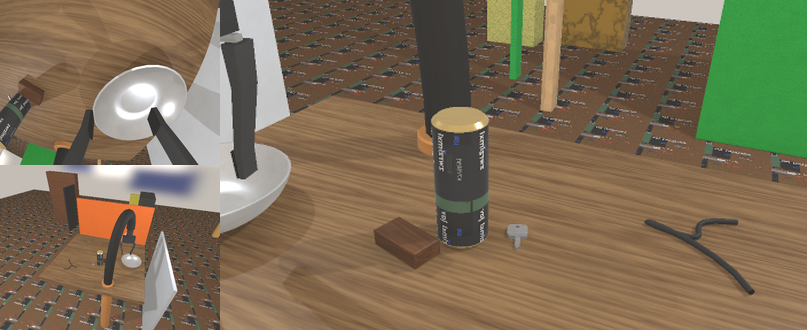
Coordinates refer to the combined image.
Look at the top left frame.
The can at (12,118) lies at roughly 6 inches from the camera.
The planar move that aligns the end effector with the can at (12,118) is 8 inches left and 1 inch down.
